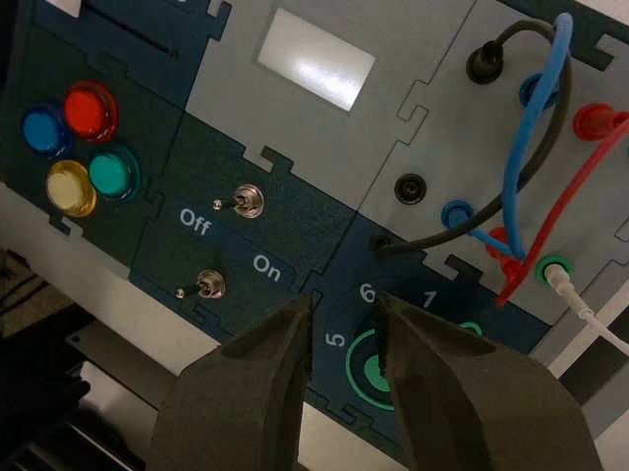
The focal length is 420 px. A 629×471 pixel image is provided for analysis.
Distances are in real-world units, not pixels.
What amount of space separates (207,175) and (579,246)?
0.564ft

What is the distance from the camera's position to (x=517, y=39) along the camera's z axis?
0.515 feet

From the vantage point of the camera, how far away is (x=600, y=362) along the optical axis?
7.34 inches

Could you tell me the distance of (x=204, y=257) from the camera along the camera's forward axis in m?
0.227

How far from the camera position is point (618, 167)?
0.518 feet

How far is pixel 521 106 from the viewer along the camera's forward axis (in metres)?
0.162

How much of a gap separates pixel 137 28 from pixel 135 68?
0.018 meters

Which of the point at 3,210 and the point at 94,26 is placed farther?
the point at 3,210

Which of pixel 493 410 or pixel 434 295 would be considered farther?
pixel 434 295

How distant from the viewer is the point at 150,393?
1.638 feet

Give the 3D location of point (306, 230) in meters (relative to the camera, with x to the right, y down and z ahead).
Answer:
(-0.004, -0.003, 0.204)

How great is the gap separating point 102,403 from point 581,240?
1.811 ft

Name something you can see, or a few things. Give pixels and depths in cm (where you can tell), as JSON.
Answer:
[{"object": "open black socket", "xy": [410, 189], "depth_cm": 18.3}, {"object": "knob", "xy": [371, 373]}]

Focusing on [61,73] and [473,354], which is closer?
[473,354]

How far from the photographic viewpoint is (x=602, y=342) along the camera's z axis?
188 millimetres

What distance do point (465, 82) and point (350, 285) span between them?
103 mm

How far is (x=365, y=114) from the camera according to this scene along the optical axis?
18.2 centimetres

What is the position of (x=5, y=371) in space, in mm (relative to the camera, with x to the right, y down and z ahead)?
(-290, 128, 389)
